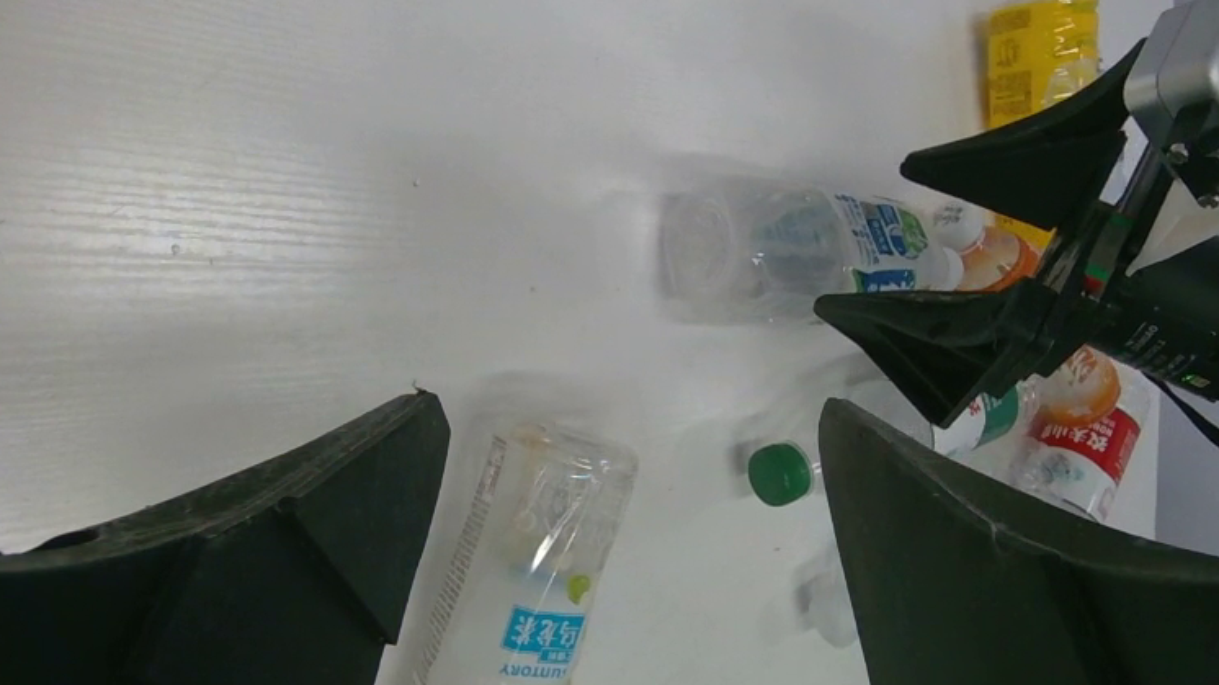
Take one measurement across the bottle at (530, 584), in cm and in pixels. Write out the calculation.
Physical size ≈ 6.3 cm
Opposite edges: (453, 560), (590, 604)
Apparent size = √((590 - 453)² + (604 - 560)²) = 144 px
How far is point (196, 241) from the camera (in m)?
0.258
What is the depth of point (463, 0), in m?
0.308
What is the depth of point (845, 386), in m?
0.453
